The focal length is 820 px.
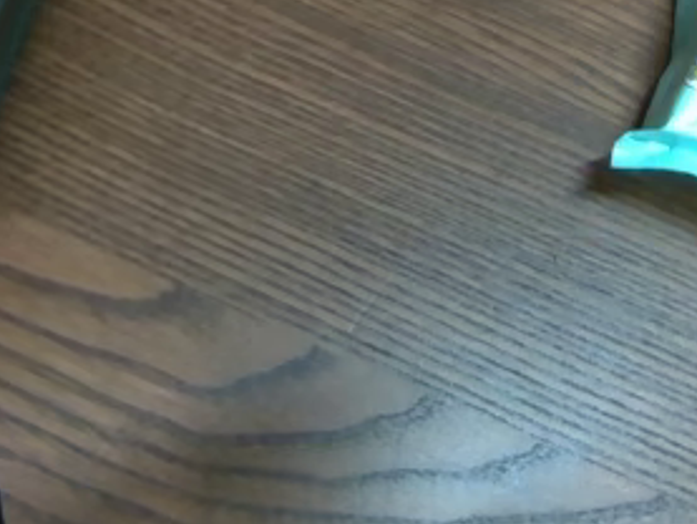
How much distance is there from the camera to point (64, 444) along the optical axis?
20.4 cm

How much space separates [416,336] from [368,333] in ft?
0.041

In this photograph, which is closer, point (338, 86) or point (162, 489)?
point (162, 489)

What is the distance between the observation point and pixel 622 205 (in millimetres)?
224

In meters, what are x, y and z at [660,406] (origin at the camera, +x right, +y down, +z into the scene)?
(0.081, 0.038, 0.208)

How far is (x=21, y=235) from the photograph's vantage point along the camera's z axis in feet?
0.716

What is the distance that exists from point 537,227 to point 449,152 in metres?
0.032

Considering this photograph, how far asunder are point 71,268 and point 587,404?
137mm

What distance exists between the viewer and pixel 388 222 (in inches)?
8.70

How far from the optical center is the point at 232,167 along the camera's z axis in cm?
22.5

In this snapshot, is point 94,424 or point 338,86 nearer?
point 94,424

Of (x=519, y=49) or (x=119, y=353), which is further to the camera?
(x=519, y=49)

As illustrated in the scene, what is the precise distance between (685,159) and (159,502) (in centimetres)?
15.5

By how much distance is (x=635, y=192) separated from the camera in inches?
8.86

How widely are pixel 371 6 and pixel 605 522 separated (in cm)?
15.7

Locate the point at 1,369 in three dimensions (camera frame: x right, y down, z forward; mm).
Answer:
(-84, 26, 209)

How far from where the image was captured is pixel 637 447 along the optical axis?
0.673 feet

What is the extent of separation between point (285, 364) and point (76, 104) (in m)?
0.093

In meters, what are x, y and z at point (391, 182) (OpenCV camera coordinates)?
(0.012, -0.022, 0.224)

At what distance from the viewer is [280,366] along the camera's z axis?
210 millimetres

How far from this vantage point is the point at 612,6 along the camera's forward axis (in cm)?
24.3
